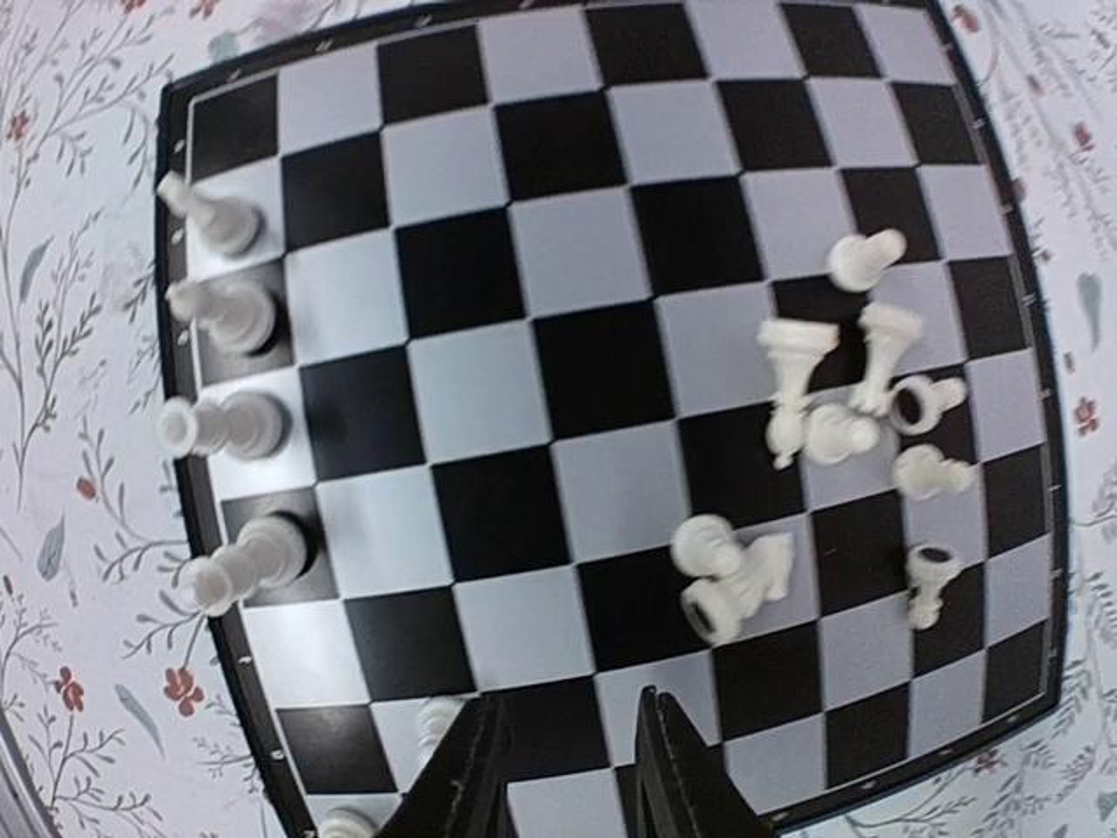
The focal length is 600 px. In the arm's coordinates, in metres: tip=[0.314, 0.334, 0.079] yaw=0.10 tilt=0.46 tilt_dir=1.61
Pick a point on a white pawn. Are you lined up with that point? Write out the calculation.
White pawn: at (241, 426)
Where the gripper would land: (561, 621)
Offset right in the image ~ -0.079 m
Offset up in the image ~ 0.052 m
Image right, in the arm's axes = (cos(yaw), sin(yaw)) = (cos(0.10), sin(0.10)) = (0.995, 0.100)
Image up, in the arm's axes = (-sin(yaw), cos(yaw)) = (-0.100, 0.995)
Move = offset right * image right + offset up * image up = -0.079 * (0.995, 0.100) + 0.052 * (-0.100, 0.995) = (-0.084, 0.044) m
Target = tip + move = (0.314, 0.334) + (-0.084, 0.044) = (0.230, 0.378) m
Distance to move = sqrt((-0.084)**2 + 0.044**2) = 0.095 m
Lined up (within 0.02 m)? 0.095 >= 0.02, so no
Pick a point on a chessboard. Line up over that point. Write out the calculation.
Chessboard: at (545, 213)
Where the gripper would land: (561, 621)
Offset right in the image ~ -0.002 m
Offset up in the image ~ 0.106 m
Image right, in the arm's axes = (cos(yaw), sin(yaw)) = (cos(0.10), sin(0.10)) = (0.995, 0.100)
Image up, in the arm's axes = (-sin(yaw), cos(yaw)) = (-0.100, 0.995)
Move = offset right * image right + offset up * image up = -0.002 * (0.995, 0.100) + 0.106 * (-0.100, 0.995) = (-0.013, 0.105) m
Target = tip + move = (0.314, 0.334) + (-0.013, 0.105) = (0.301, 0.439) m
Distance to move = sqrt((-0.013)**2 + 0.105**2) = 0.106 m
Lined up before moving (within 0.02 m)? 0.106 >= 0.02, so no
